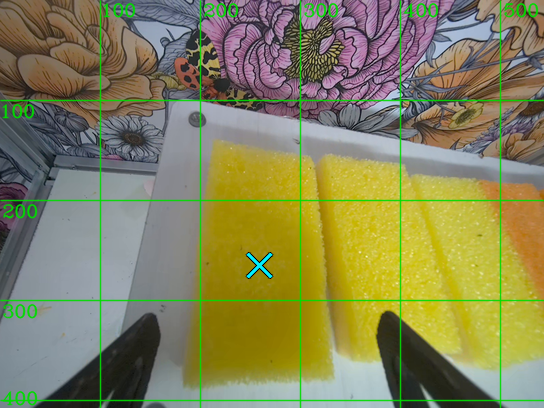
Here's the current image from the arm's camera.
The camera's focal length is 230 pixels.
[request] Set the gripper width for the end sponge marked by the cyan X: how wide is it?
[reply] 2.7 inches
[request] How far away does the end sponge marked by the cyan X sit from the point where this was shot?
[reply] 4.6 inches
